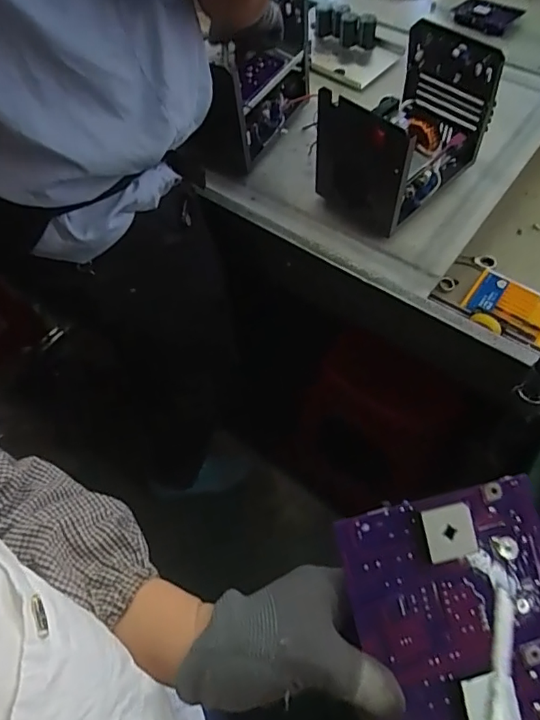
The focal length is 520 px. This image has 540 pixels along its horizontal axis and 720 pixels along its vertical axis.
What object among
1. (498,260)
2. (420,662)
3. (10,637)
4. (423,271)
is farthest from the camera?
(498,260)

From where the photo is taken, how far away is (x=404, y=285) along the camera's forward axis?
750 millimetres

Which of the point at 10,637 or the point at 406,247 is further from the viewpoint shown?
the point at 406,247

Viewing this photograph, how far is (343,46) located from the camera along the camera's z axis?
108.2cm

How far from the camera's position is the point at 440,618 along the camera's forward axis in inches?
12.17

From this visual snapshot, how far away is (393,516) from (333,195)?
0.58 meters

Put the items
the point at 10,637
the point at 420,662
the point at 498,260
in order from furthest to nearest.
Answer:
the point at 498,260 > the point at 420,662 > the point at 10,637

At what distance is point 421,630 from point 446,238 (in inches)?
24.37

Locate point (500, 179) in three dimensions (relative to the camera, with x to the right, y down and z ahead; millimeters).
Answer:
(379, -297, 853)

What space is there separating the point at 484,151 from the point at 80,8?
680 millimetres

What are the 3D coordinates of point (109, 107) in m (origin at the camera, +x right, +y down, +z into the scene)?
(-0.161, -0.253, 0.519)

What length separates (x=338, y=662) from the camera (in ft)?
0.93

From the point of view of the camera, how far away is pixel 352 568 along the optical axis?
308mm

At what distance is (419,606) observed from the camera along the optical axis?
309 millimetres

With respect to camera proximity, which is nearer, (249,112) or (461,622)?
(461,622)

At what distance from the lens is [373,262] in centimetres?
78.0

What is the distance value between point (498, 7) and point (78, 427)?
140.2cm

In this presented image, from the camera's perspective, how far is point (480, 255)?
0.86 m

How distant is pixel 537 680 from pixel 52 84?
0.60 metres

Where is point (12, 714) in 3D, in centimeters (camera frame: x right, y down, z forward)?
(-9.2, 12.6, 18.5)

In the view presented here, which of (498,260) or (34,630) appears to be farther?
(498,260)

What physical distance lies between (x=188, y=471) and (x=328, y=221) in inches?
29.60

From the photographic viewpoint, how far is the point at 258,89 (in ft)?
2.69
